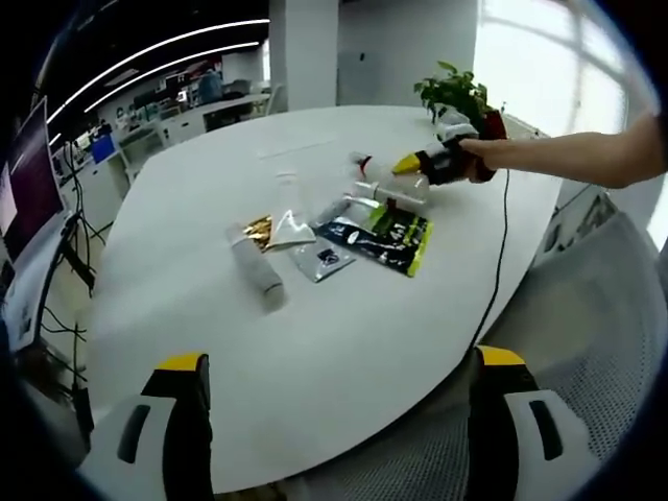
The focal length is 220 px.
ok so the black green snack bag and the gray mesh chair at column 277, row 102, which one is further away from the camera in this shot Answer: the gray mesh chair
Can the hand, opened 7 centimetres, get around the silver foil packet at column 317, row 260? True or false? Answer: true
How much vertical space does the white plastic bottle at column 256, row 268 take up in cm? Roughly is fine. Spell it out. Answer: three centimetres
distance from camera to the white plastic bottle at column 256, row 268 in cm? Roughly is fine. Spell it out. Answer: twenty-three centimetres
